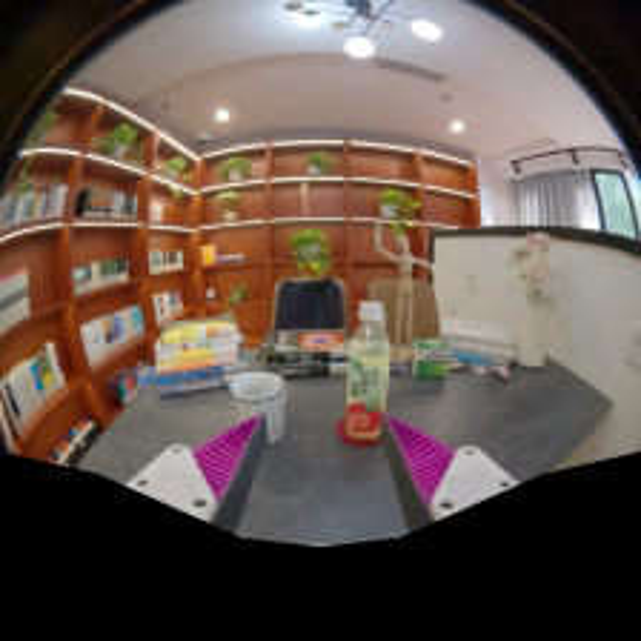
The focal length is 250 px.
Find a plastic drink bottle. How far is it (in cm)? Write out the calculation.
Location: (367, 376)
Edge pixels: (351, 369), (388, 372)
Size in pixels = √((388 − 351)² + (372 − 369)²) = 37 px
Actual size ≈ 4.9 cm
Depth = focal length × actual size ÷ size in pixels = 250 × 4.9 ÷ 37 = 33.1 cm
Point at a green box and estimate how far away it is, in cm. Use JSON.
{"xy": [430, 356], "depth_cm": 52.1}
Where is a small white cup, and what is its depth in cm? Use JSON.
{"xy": [270, 402], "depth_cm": 33.5}
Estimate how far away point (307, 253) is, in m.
2.387
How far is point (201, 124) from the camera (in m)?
1.613
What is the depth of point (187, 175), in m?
1.838
